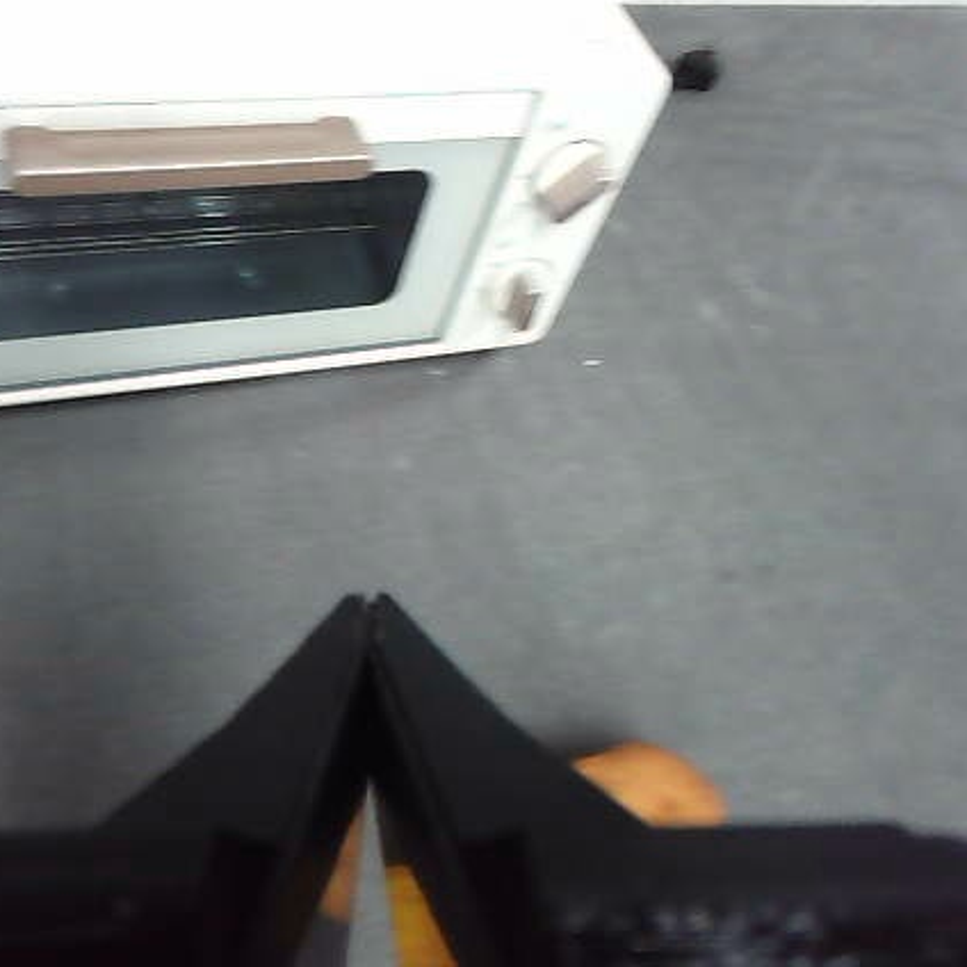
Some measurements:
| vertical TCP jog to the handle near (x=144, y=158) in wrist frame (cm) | 2.9 up |
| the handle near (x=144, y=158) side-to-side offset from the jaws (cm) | 8.1 to the left |
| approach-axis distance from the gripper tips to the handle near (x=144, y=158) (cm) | 28.0 |
